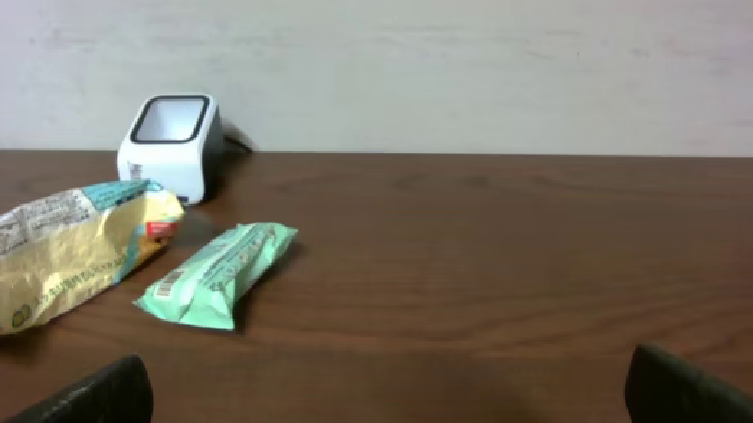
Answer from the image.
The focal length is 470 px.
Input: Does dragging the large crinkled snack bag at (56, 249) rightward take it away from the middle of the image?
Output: No
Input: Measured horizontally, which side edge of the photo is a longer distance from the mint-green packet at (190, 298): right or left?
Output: Right
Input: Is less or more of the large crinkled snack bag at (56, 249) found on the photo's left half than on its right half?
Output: More
